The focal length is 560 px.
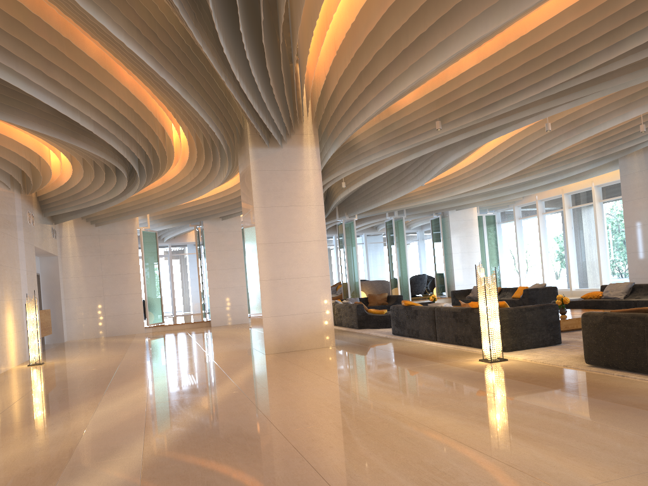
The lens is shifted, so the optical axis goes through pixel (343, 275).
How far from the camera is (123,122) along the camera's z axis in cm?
843

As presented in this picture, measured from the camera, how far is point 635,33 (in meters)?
6.35

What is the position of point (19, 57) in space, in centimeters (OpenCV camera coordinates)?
(-342, -230, 593)

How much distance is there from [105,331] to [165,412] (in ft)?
45.0

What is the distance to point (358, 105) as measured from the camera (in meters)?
8.21

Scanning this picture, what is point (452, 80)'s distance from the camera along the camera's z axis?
8362 millimetres

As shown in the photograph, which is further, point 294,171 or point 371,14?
point 294,171

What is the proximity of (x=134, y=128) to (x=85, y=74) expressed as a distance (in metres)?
2.20

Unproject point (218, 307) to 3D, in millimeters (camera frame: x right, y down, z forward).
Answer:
(-4149, 1058, 18656)

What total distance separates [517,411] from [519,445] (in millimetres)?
898

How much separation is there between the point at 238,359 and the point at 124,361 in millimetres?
2618

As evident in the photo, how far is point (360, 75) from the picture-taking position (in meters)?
7.63

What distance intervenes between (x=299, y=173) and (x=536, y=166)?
7859 mm

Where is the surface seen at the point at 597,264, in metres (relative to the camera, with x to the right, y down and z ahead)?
(8.20, -0.36, 18.10)

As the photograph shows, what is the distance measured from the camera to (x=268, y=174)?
9.61 meters

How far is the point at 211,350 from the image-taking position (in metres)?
10.8

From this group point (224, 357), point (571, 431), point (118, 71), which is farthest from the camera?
point (224, 357)

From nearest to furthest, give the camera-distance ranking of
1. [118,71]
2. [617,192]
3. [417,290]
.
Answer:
[118,71], [617,192], [417,290]

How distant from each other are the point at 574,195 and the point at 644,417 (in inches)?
645

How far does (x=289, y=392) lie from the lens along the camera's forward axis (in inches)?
234

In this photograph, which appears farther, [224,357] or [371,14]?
[224,357]

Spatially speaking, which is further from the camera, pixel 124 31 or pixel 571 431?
pixel 124 31

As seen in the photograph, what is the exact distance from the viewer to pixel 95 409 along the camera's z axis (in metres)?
5.84
